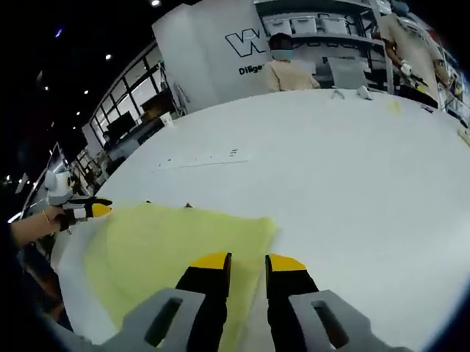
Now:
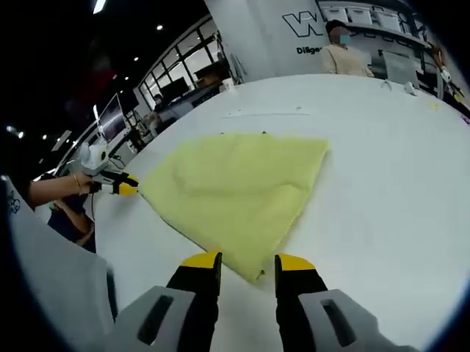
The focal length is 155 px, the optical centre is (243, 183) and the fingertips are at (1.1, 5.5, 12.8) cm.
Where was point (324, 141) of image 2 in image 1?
[267, 217]
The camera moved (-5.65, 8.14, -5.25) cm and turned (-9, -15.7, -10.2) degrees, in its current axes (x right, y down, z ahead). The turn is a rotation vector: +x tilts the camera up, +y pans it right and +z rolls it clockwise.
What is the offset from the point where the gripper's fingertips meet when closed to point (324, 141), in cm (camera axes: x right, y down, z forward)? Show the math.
Match in image 1: (267, 217)
Lens distortion: too large to triangulate
Estimated depth ≈ 20.3 cm
Right of the camera ≈ 12.2 cm
Down from the camera ≈ -6.4 cm
Offset = (right, down, depth) - fingertips = (12.2, -6.4, 20.3) - (1.1, 5.5, 12.8) = (11.1, -11.9, 7.5) cm
Would the fingertips close on that exact spot? no
